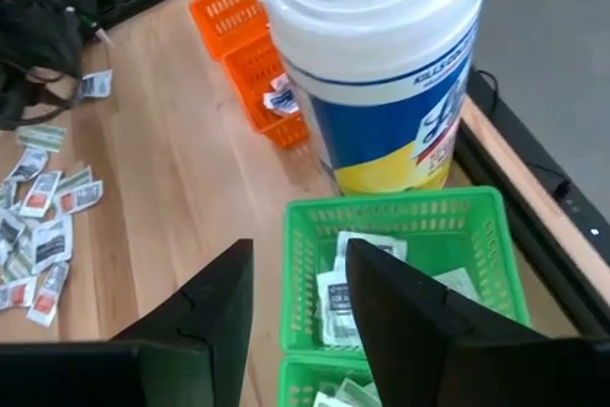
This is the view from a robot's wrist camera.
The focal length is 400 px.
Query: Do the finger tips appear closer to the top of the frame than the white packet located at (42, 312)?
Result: yes
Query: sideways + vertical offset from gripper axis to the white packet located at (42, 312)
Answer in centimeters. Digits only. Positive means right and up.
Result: [-23.7, -20.7]
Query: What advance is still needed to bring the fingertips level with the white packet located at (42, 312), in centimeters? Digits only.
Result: 23.2
